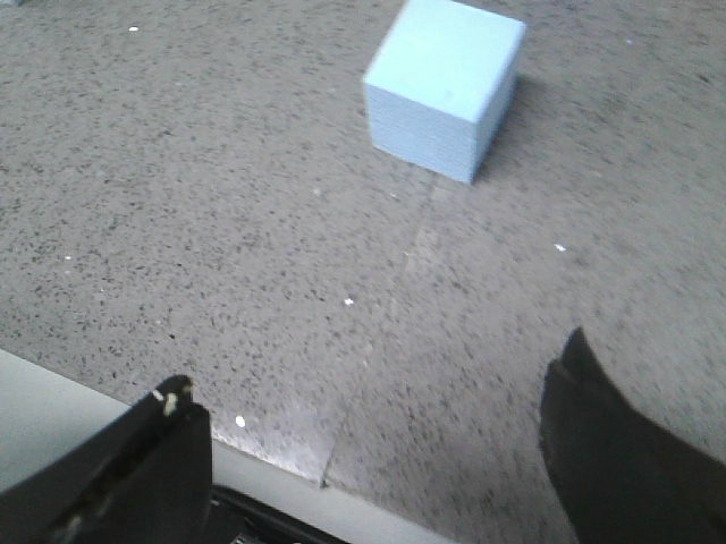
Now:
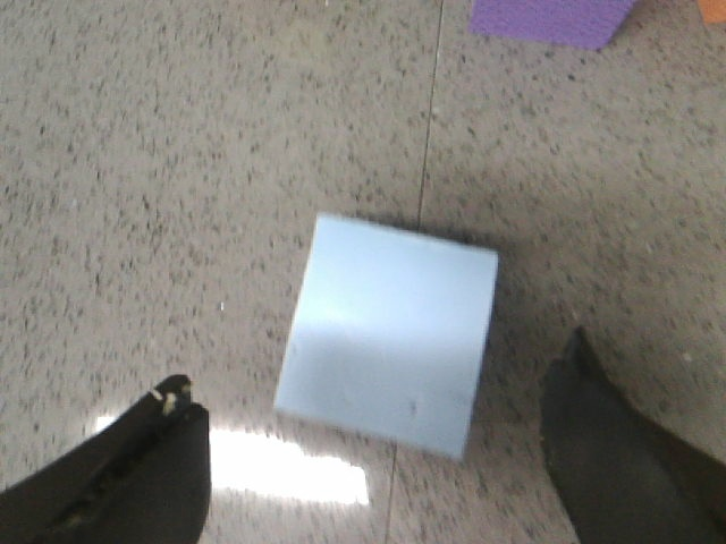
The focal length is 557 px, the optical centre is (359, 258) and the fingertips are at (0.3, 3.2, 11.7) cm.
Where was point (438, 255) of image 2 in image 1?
[484, 17]
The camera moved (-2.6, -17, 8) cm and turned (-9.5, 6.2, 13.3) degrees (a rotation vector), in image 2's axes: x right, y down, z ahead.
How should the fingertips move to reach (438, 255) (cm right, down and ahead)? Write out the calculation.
Same point in image 1: (484, 17)
Lens distortion: small
Without the rotation = (484, 17) rotated by (9.5, -6.2, -13.3) degrees = (357, -115)
Disparity in y = -115 - 255 = -370 px
Pixels from centre = -115 - 258 = -373 px
Depth = (focal length × move down - pixels from centre × move ahead) / disparity = (557 × (-17) - (-373) × 8) / (-370) = (-9469 - (-2984)) / (-370) = -6485 / (-370) = 17.5 cm
Right of the camera = (x - centre x) × depth / focal length = (438 - 359) × 17.5 / 557 = 2.5 cm
Down from the camera = (y - centre y) × depth / focal length = (255 - 258) × 17.5 / 557 = -0.1 cm
From the fingertips = (right, down, depth) - fingertips = (2.5, -0.1, 17.5) - (0.3, 3.2, 11.7) = (2.2, -3.3, 5.8) cm
If I closed now, would that point be between the fingertips? no
